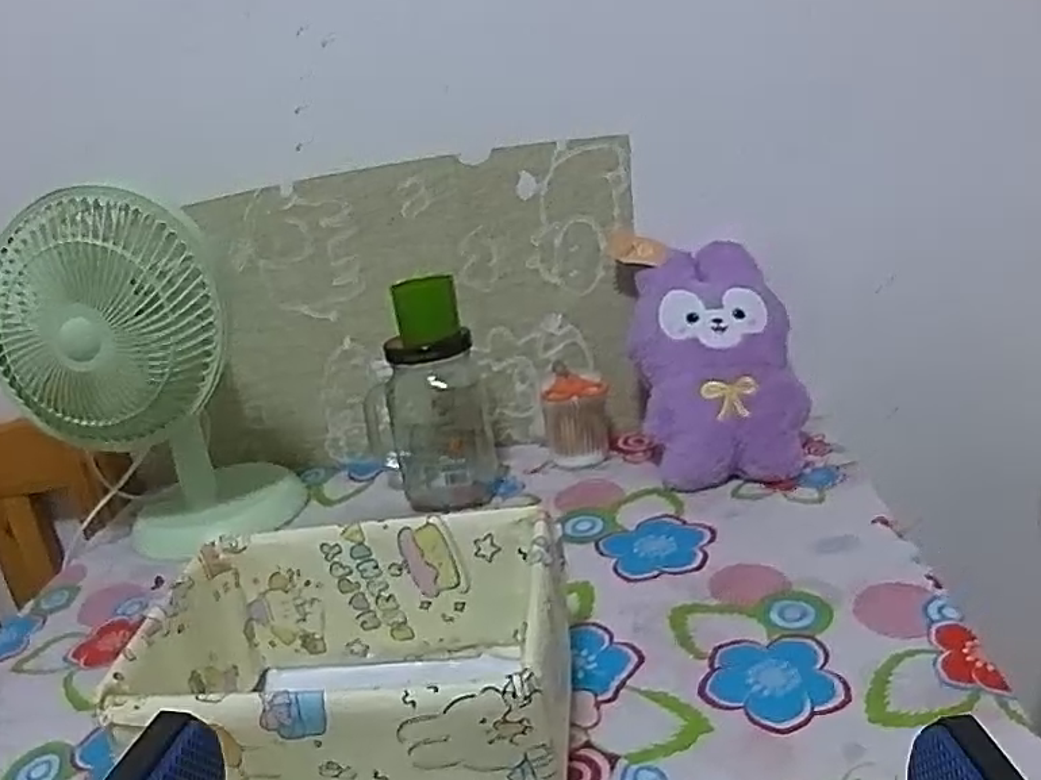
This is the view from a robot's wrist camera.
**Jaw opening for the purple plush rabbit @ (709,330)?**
Width-wise, the purple plush rabbit @ (709,330) comes in at 12.0 centimeters.

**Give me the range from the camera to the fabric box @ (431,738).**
The range from the camera to the fabric box @ (431,738) is 30.6 centimeters.

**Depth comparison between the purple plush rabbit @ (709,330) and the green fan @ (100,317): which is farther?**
Between the purple plush rabbit @ (709,330) and the green fan @ (100,317), the object deeper in the scene is the purple plush rabbit.

